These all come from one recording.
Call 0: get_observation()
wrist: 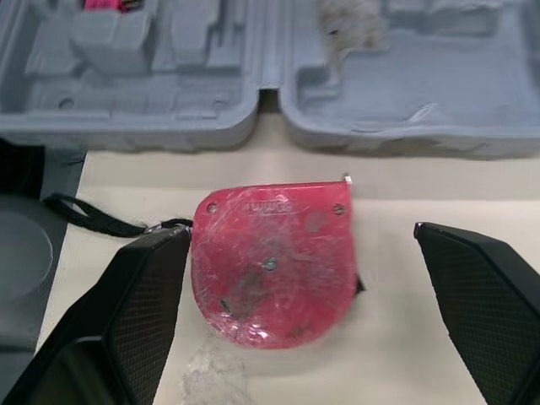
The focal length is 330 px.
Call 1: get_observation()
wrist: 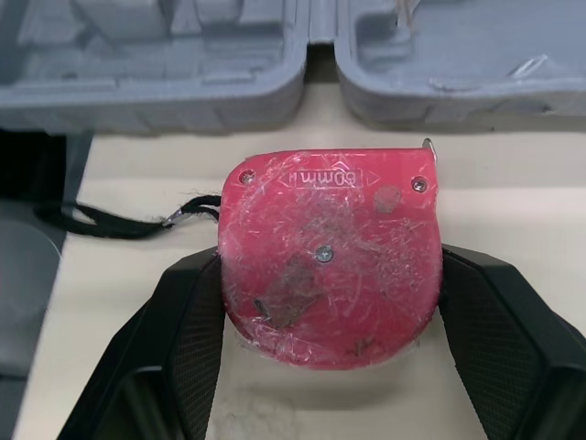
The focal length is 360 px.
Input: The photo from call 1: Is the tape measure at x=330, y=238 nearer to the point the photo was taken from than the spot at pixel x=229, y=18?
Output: Yes.
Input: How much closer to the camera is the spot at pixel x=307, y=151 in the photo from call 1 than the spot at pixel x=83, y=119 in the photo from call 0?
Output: 3.1 centimeters.
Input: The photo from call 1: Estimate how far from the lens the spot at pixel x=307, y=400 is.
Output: About 9.2 centimeters.
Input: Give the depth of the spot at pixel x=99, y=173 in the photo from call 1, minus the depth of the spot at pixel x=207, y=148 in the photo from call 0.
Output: -2.1 centimeters.
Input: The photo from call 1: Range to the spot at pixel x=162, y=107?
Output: About 10.7 centimeters.
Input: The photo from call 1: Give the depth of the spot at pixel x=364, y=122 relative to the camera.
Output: About 11.8 centimeters.
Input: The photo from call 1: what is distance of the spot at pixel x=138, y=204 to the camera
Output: About 11.5 centimeters.
